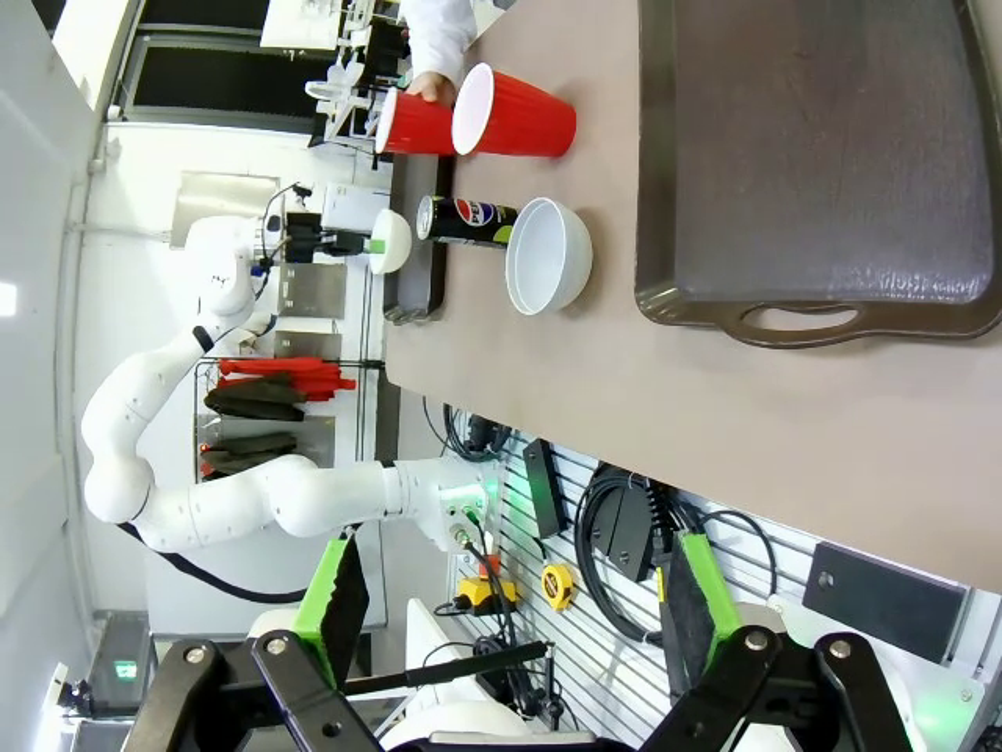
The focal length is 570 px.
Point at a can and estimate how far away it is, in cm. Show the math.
Position in the image: (446, 220)
Edge pixels: (464, 243), (469, 201)
Span in the image = sqrt((469 - 464)^2 + (243 - 201)^2) = 42 px
Real span ≈ 4.9 cm
Depth = focal length * real span / span in the image = 570 * 4.9 / 42 = 66.5 cm
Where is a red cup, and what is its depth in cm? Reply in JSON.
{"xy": [506, 116], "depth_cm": 50.7}
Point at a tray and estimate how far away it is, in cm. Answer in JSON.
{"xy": [819, 133], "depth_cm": 29.4}
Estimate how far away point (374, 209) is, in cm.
393.5
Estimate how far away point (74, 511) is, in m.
3.134
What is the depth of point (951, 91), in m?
0.209
